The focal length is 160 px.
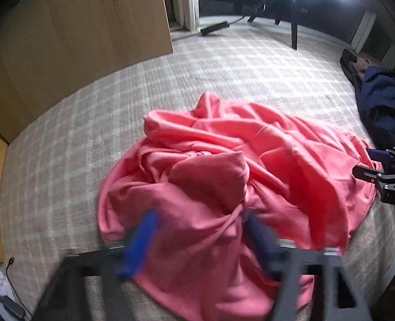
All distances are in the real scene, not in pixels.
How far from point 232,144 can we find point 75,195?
0.183m

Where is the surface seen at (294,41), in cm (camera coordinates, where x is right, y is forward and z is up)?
(21.5, 25.2, 27.6)

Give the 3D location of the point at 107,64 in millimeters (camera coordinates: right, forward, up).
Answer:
(-167, 233, 179)

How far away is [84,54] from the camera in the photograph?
0.198 metres

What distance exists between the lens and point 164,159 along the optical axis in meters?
0.130

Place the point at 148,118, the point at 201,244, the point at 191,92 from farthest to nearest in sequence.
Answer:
the point at 191,92
the point at 148,118
the point at 201,244

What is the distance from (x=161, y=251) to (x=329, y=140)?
0.696 feet

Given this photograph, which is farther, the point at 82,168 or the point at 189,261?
the point at 82,168

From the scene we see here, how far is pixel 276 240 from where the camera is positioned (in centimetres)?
6.4

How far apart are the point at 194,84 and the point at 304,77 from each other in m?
0.187

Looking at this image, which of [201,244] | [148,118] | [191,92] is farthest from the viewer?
[191,92]

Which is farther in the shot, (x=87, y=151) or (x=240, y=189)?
(x=87, y=151)

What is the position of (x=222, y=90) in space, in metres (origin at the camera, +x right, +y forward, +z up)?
(0.030, 0.195, 0.089)

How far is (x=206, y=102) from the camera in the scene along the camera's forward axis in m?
0.172

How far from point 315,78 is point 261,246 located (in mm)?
295

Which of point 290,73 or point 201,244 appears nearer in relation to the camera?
point 201,244

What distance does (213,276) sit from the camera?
9.7 cm

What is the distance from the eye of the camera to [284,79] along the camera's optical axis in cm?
20.4

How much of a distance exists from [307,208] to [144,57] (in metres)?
0.327

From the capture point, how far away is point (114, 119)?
189 millimetres

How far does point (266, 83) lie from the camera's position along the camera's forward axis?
19.9 cm

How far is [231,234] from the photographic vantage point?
9.9cm

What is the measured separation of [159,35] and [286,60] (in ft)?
0.746
